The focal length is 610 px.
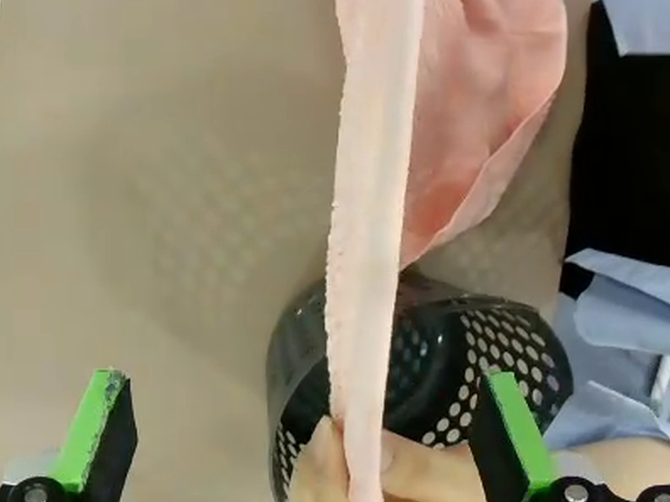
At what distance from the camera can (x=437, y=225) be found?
523 mm

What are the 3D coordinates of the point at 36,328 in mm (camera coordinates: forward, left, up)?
(530, 281, -77)

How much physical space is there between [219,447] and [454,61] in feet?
1.439

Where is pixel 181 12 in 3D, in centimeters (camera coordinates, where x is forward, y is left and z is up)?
(50.5, 13.5, 21.2)

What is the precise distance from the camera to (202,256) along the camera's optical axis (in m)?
0.554

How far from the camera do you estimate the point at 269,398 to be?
50.1cm

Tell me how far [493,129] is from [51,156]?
407 millimetres

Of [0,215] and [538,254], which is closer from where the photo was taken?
[0,215]

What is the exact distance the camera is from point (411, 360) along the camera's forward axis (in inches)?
24.67

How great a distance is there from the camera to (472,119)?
1.772 ft

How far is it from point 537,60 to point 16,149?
1.691 feet

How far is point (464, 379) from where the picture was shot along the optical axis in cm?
60.4

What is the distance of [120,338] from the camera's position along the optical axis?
55.2cm

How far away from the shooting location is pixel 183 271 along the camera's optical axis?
55.3 cm

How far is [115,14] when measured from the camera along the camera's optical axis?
19.31 inches

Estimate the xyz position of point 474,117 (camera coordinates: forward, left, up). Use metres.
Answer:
(0.540, -0.129, 0.120)

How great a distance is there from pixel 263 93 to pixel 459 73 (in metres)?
0.178

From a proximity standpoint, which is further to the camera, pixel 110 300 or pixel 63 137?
pixel 110 300

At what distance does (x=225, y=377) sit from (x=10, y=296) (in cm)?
22.2

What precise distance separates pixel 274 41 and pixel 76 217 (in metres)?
0.242

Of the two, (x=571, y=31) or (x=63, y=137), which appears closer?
(x=63, y=137)
